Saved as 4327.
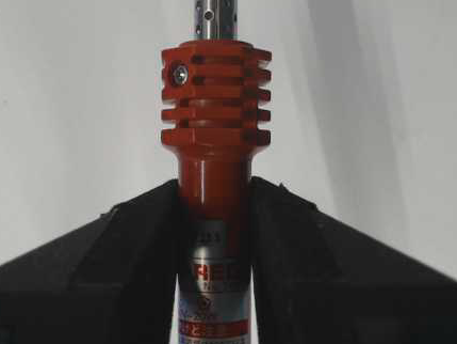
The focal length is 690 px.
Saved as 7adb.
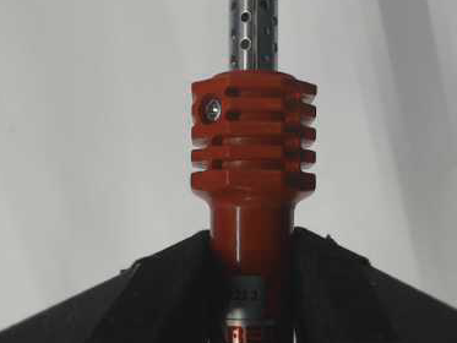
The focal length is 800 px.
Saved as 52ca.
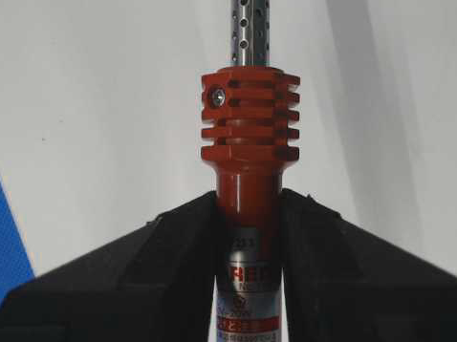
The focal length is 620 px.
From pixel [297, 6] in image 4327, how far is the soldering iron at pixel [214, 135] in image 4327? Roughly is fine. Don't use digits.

Eight centimetres.

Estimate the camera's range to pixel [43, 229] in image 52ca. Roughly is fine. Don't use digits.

Twenty-three centimetres.

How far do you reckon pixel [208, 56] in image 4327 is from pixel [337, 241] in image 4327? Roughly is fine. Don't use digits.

Six centimetres.

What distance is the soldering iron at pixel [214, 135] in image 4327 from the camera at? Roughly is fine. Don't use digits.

Fourteen centimetres.

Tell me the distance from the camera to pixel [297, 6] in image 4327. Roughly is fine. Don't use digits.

Twenty-one centimetres.

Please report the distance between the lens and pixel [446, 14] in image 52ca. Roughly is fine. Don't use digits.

Twenty centimetres.

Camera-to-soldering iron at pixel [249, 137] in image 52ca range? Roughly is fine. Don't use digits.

Fifteen centimetres.

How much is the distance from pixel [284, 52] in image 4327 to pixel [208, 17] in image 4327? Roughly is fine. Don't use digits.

Six centimetres.

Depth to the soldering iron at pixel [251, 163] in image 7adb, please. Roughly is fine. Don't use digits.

Fifteen centimetres.

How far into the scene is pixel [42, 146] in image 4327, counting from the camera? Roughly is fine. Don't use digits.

Twenty-two centimetres.

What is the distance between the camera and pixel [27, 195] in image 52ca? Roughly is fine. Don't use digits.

Twenty-two centimetres.

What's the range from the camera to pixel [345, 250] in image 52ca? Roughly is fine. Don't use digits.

Ten centimetres.

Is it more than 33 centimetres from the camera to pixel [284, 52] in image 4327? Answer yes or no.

No.

